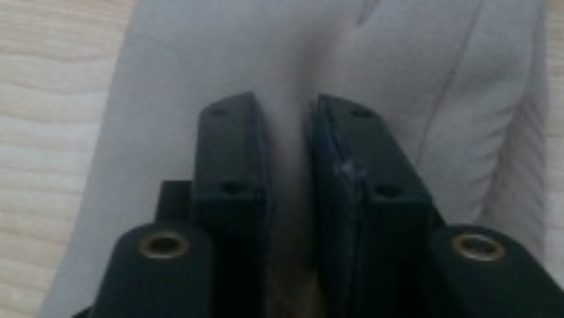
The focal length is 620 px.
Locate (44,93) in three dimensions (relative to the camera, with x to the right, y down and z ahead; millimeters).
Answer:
(-62, -17, 157)

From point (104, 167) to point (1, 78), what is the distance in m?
0.053

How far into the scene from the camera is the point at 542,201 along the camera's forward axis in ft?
0.377

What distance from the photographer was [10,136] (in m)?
0.152

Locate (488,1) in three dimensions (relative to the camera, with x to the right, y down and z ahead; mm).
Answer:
(34, -26, 104)

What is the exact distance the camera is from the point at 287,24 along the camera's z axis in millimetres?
103

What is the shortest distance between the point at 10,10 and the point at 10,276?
0.080 m

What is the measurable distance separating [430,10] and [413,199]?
41mm

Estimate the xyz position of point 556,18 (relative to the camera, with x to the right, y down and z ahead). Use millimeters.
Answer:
(63, -32, 147)

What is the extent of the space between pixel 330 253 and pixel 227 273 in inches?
0.64

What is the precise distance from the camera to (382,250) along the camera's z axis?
7.6 centimetres

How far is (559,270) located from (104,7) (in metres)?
0.127

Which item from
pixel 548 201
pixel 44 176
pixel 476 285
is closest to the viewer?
pixel 476 285

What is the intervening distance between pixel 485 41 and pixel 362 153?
0.115 ft

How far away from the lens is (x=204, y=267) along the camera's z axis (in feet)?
0.218

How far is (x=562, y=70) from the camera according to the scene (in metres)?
0.142

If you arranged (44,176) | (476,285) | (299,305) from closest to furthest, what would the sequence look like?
1. (476,285)
2. (299,305)
3. (44,176)

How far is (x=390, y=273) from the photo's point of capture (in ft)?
0.254

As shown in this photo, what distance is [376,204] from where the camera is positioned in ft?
0.244

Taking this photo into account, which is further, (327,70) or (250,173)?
(327,70)

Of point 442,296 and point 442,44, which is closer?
point 442,296

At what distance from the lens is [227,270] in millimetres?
76

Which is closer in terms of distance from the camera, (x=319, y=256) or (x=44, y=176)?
(x=319, y=256)
